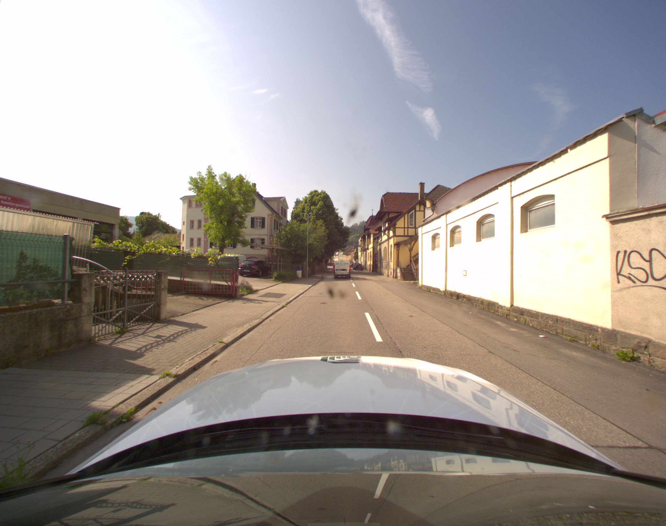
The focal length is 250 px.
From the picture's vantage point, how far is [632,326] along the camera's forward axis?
161 inches

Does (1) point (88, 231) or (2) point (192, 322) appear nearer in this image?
(2) point (192, 322)

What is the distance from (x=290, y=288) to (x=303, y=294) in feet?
7.00

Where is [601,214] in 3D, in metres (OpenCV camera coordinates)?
(4.89, -0.87, 4.62)

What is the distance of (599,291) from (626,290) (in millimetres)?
460

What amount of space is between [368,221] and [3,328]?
6316cm

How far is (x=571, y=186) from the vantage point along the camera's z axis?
5.23 metres

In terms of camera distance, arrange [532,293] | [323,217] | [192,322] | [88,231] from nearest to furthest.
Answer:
[192,322], [532,293], [88,231], [323,217]

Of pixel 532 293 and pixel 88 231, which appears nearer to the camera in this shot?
pixel 532 293

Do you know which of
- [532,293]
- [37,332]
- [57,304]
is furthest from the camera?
[532,293]

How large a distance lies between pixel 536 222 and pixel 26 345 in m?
10.4

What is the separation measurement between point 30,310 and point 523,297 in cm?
985

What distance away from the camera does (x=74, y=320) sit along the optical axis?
13.4ft

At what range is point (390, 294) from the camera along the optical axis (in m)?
13.0

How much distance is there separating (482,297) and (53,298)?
10703 mm

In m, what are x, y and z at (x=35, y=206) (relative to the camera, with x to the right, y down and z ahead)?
(-20.87, -3.78, 17.19)

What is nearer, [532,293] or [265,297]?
[532,293]

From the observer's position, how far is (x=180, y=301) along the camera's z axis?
8.58 metres

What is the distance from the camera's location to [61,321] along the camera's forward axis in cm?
391

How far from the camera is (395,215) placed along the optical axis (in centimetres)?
3130

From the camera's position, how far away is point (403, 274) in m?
24.6

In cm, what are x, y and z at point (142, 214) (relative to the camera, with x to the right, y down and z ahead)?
(-5143, -1218, 6570)

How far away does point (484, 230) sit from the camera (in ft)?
29.6
